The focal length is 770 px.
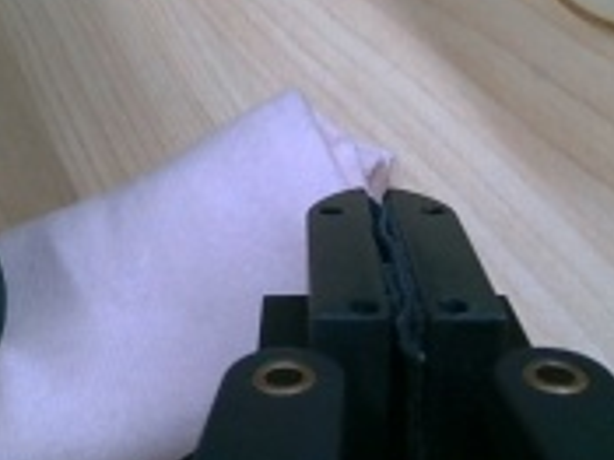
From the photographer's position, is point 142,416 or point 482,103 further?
point 482,103

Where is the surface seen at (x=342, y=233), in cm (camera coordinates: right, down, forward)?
(0.4, 0.0, 8.3)

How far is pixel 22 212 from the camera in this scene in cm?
15.4

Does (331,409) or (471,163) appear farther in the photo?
(471,163)

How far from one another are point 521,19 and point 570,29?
0.040 ft

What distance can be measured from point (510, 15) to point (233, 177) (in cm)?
10.3

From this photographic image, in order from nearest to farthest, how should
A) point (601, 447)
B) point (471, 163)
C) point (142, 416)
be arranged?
point (601, 447), point (142, 416), point (471, 163)

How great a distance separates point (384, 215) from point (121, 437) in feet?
0.15

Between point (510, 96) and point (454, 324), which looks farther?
point (510, 96)

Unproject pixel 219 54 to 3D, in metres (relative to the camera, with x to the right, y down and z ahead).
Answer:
(-0.020, -0.041, 0.176)

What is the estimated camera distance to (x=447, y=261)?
0.255 ft

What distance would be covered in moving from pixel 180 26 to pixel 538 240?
0.312 feet

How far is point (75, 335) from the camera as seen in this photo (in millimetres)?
122

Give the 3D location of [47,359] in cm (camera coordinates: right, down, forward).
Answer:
(-4.1, 2.0, 12.0)

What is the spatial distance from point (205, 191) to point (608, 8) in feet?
0.39

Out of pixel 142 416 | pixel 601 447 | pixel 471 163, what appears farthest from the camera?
pixel 471 163

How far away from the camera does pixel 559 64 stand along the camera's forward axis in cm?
17.8

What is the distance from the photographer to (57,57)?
6.82 inches

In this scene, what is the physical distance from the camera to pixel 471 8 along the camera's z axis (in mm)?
186

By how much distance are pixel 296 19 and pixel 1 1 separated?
0.232ft

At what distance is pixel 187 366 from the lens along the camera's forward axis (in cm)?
10.4

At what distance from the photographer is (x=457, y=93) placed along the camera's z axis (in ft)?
0.57

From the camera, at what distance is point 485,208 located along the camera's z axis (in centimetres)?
15.8
